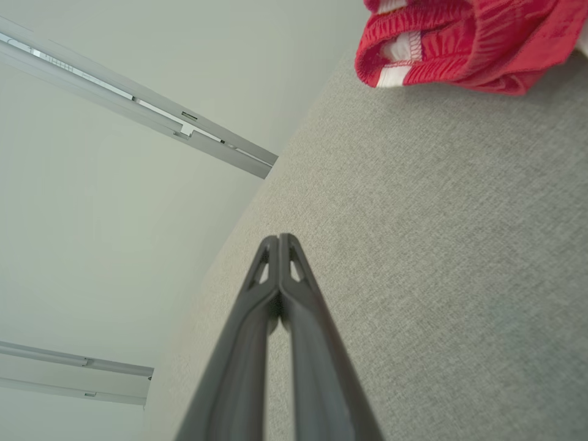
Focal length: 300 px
The surface at [351, 89] and the surface at [552, 396] differ in depth, and the closer of them is the surface at [552, 396].
Measured from the camera, the surface at [560, 412] is 4 in away.
Along the camera's viewing axis, the surface at [539, 317] is 5 in out.
